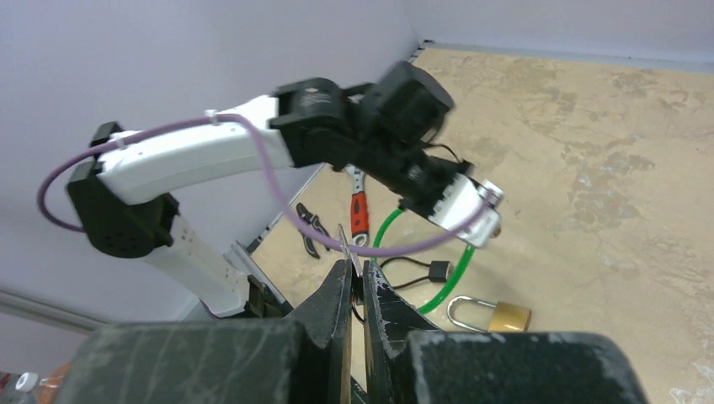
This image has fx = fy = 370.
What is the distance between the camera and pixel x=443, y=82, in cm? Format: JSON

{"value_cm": 85.3}

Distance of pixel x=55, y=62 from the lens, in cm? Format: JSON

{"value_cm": 58.5}

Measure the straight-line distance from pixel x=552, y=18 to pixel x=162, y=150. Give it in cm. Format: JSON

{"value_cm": 72.6}

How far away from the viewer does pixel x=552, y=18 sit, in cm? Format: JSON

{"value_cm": 69.7}

